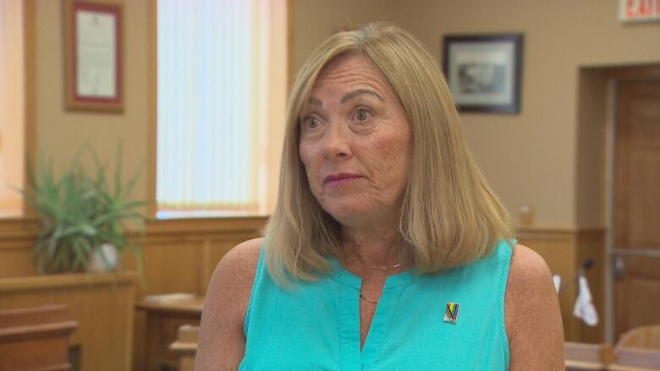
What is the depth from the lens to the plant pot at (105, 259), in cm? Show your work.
Edges: (89, 258), (118, 258)
Physical size across the line of sight: about 15.8 cm
Apparent size = 118 - 89 = 29 px
Focal length: about 1020 px
Depth = focal length * physical size / apparent size = 1020 * 15.8 / 29 = 555.7 cm
